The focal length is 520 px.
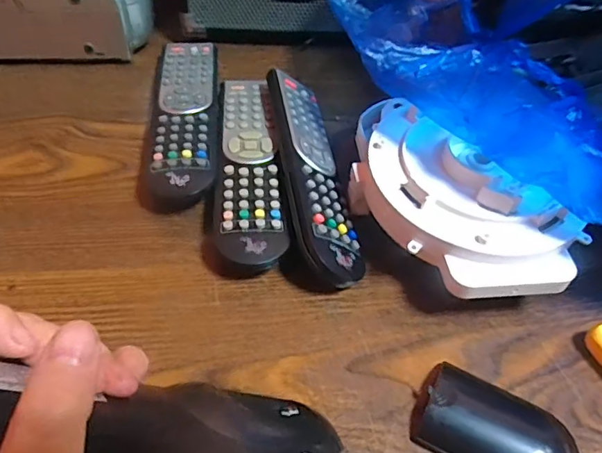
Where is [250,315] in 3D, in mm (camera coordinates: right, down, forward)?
(-31, 54, 315)

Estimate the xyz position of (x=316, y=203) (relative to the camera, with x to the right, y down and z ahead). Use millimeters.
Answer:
(10, -15, 330)

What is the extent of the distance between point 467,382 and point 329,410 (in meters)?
0.078

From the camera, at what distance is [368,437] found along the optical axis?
0.897ft

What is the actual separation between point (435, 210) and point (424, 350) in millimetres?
82

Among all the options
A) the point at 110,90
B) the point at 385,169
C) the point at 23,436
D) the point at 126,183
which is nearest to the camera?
the point at 23,436

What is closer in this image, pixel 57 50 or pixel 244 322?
pixel 244 322

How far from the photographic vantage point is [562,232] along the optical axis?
1.015 ft

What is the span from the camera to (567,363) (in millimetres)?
307

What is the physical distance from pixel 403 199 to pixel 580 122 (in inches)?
5.10

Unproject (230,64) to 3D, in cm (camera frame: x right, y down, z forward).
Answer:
(-6.6, -15.2, 49.1)

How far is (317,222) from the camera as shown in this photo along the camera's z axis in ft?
1.051

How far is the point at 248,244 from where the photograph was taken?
12.55 inches

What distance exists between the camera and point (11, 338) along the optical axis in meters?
0.164

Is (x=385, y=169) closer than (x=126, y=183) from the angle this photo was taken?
Yes

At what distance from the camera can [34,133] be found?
407mm

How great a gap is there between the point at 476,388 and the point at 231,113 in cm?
26.1

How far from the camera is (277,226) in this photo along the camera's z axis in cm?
32.9

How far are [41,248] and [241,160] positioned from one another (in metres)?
0.143

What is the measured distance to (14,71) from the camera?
0.454 meters

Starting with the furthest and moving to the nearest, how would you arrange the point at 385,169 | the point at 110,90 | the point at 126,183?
the point at 110,90 > the point at 126,183 > the point at 385,169

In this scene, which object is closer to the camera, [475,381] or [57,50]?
[475,381]

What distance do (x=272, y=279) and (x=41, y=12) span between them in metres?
0.297
